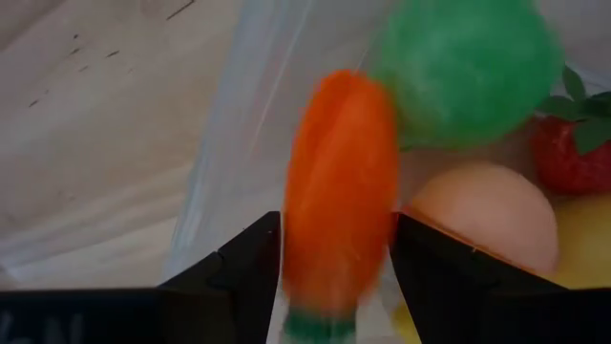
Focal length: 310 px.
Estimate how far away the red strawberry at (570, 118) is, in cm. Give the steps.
Actual size: about 4.5 cm
Opposite edges: (570, 70), (570, 194)
Apparent size = 194 - 70 = 124 px
Distance = focal length * actual size / apparent size = 310 * 4.5 / 124 = 11.2 cm
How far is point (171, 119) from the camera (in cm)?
14.9
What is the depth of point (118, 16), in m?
0.133
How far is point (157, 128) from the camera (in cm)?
15.3
